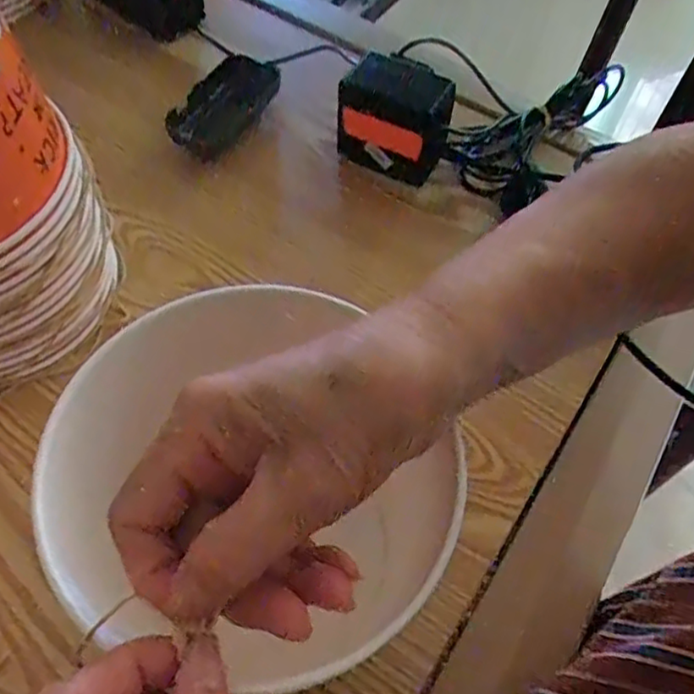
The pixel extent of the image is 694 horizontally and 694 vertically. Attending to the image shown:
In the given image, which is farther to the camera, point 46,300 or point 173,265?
point 173,265

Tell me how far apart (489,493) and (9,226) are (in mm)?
301

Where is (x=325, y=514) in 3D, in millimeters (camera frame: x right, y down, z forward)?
(-7, 51, 202)

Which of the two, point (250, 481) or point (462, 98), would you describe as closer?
point (250, 481)

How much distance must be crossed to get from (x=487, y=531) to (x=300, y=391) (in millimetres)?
219

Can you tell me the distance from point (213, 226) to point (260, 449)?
0.32 m

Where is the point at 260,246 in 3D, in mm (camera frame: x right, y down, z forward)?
(-64, -74, 489)

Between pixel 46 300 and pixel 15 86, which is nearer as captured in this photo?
pixel 15 86

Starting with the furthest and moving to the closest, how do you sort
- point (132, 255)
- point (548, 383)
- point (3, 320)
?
point (132, 255) > point (548, 383) > point (3, 320)

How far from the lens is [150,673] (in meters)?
0.20

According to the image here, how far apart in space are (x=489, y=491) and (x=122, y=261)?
0.29 metres

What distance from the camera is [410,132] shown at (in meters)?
0.49

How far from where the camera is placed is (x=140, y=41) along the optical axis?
23.79 inches

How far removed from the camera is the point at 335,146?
0.54 m

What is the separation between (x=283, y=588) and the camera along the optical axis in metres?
0.23

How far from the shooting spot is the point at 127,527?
213 millimetres

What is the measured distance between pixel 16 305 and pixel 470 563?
0.29 metres

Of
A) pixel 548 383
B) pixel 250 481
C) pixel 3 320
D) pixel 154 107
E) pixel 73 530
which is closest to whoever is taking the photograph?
pixel 250 481

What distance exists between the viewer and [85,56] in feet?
1.94

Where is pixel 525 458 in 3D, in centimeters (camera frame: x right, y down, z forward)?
(10.9, 6.8, 40.4)

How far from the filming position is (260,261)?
478 millimetres

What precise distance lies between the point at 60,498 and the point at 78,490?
1.1 centimetres

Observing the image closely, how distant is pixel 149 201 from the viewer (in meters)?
0.50
